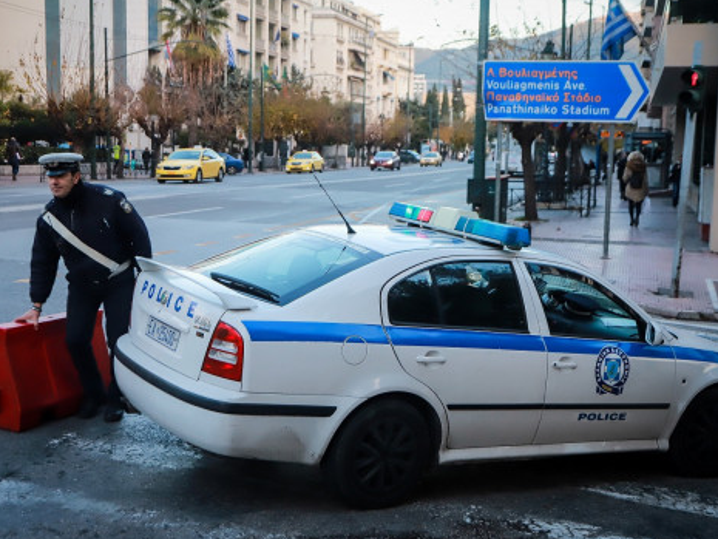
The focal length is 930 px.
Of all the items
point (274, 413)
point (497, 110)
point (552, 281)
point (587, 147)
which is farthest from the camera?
point (587, 147)

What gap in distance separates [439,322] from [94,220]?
2412mm

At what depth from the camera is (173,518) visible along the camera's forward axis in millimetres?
4578

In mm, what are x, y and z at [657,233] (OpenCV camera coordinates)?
(7256, -864, 22812)

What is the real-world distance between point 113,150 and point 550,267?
51005mm

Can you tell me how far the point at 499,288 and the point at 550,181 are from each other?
91.2ft

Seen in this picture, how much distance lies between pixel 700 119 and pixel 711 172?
8292 mm

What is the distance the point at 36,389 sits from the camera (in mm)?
5979

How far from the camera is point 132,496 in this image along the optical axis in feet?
15.9

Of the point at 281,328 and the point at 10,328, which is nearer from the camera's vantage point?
the point at 281,328

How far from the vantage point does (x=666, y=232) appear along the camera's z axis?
23369 mm

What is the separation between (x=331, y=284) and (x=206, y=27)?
6557cm

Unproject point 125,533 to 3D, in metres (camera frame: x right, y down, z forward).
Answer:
(-1.10, 1.25, 4.37)

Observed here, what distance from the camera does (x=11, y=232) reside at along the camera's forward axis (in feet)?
58.3

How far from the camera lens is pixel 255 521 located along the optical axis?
4.60m

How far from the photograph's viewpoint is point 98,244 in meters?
5.90

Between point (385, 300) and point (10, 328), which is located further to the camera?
point (10, 328)

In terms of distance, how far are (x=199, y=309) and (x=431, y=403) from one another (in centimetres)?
128

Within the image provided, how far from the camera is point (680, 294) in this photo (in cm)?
1321

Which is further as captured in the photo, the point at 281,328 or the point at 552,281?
the point at 552,281

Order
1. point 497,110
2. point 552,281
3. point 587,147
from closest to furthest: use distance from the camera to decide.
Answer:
point 552,281 < point 497,110 < point 587,147

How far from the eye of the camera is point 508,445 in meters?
5.12

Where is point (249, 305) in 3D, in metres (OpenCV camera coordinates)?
(-0.54, 0.18, 4.60)
